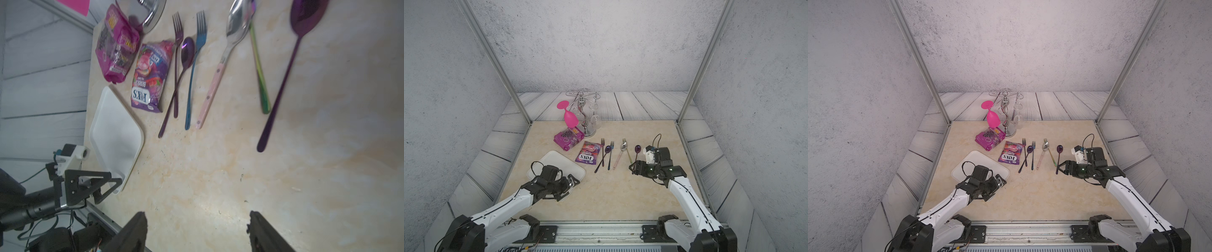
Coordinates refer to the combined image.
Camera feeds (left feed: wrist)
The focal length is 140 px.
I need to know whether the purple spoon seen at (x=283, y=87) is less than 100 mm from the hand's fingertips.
no
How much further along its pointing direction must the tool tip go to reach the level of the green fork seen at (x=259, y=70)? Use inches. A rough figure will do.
The approach-axis offset between the TCP and the green fork seen at (x=259, y=70) is 7 in.
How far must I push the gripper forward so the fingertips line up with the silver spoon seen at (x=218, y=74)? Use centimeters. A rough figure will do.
The fingertips would draw level with the silver spoon seen at (x=218, y=74) after a forward move of 20 cm.
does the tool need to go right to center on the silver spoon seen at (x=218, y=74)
yes
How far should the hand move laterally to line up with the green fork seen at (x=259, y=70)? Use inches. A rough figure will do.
Taken left-right from the claw, the green fork seen at (x=259, y=70) is located 3 in to the right.
